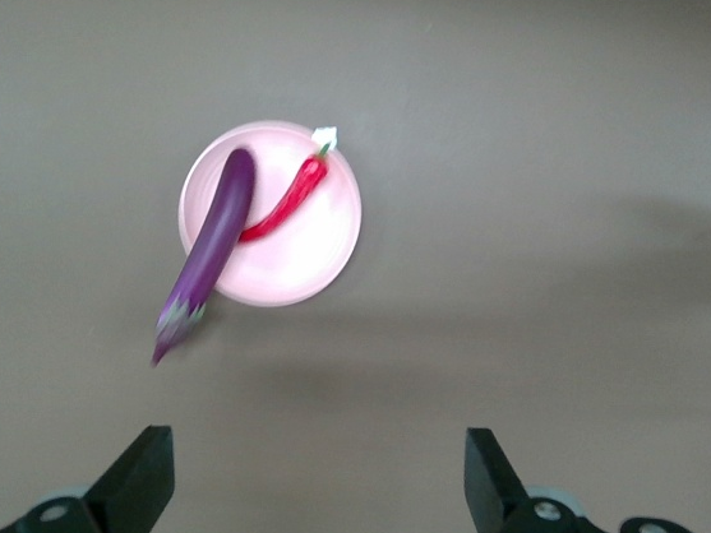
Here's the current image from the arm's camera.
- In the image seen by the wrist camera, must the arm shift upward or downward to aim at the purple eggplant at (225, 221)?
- Up
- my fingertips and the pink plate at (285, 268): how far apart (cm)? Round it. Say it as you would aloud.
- Forty-one centimetres
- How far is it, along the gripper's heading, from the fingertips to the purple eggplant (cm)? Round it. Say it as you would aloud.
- Thirty-six centimetres
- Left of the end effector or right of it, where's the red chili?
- Left
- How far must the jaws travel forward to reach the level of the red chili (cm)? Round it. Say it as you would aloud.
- Thirty-eight centimetres
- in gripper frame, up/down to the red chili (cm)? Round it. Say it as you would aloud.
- Twelve centimetres up
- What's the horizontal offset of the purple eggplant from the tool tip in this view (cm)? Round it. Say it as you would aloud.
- Twelve centimetres left
